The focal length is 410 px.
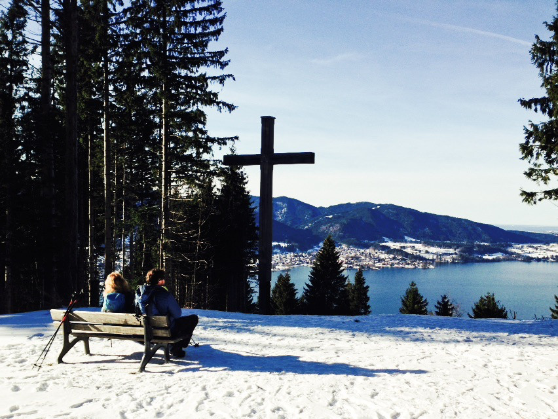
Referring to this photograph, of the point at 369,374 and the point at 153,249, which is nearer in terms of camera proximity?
the point at 369,374

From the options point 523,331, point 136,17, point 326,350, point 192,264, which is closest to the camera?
point 326,350

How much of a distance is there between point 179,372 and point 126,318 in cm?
102

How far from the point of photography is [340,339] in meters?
7.79

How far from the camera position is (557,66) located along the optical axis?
14664 millimetres

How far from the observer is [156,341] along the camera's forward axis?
217 inches

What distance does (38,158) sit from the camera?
1406 centimetres

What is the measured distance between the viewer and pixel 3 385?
4.66 meters

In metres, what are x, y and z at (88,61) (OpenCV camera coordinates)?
(-6.44, -5.00, 13.91)

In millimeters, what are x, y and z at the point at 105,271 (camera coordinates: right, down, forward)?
(-6462, 2300, 15336)

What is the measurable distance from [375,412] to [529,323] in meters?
7.27

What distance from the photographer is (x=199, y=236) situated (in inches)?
829

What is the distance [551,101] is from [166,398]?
15812mm

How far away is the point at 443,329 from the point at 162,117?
34.2ft

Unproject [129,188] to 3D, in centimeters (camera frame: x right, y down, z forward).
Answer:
(-603, -83, 1662)

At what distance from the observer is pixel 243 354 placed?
21.2 feet

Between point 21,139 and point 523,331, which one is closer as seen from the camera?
point 523,331

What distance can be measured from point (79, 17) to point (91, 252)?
30.1 feet

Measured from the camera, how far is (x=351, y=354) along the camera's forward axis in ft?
21.6

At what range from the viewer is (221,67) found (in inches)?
535

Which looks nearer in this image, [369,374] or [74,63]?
[369,374]

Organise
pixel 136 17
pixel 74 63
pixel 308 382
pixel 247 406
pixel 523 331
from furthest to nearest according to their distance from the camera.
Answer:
pixel 136 17 > pixel 74 63 > pixel 523 331 > pixel 308 382 > pixel 247 406

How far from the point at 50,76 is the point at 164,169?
13.2 feet
